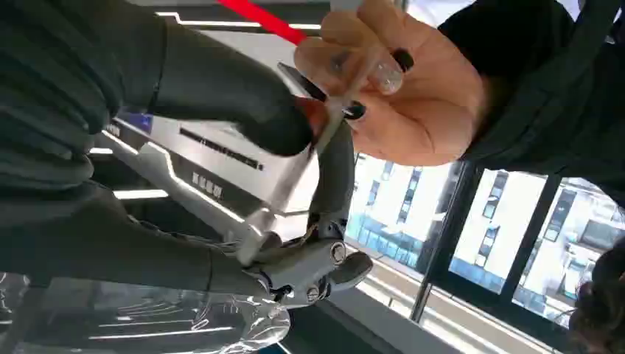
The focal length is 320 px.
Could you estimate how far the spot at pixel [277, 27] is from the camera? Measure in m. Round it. 1.03
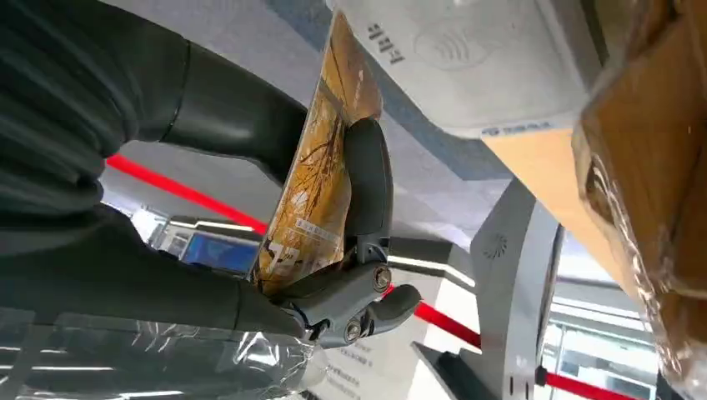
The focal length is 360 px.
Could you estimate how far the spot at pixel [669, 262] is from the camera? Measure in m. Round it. 0.10
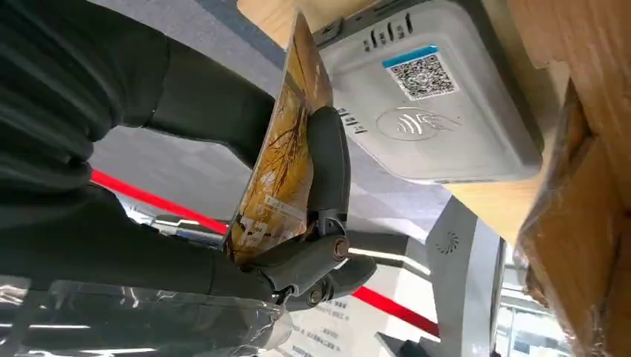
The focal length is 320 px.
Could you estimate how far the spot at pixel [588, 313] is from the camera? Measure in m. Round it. 0.10
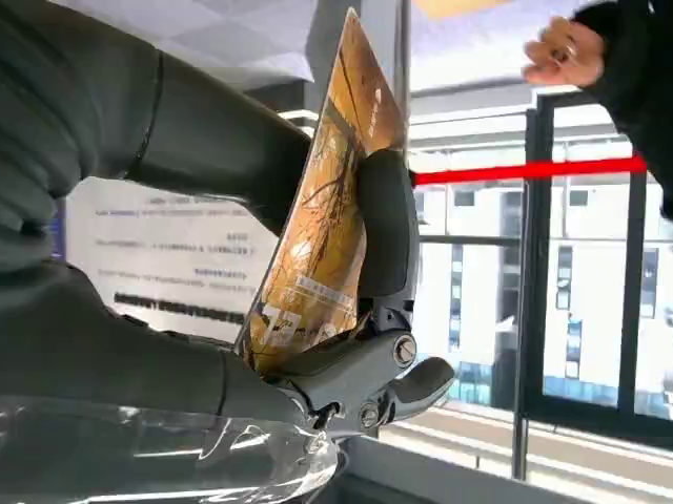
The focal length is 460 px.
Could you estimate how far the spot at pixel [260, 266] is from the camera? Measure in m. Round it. 3.53
